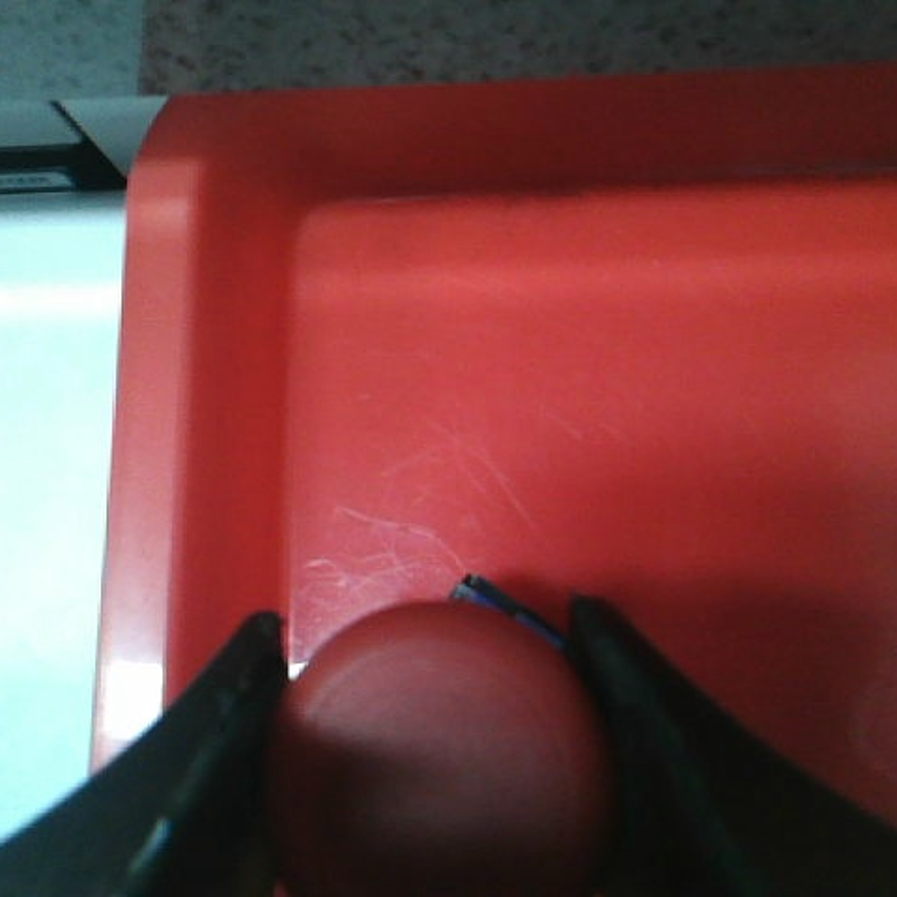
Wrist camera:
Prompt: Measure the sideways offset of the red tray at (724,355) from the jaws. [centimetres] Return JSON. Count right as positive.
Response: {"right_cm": 5.7}

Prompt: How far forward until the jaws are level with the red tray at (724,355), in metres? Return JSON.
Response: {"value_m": 0.080}

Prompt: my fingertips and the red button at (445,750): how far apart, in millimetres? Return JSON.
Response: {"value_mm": 27}

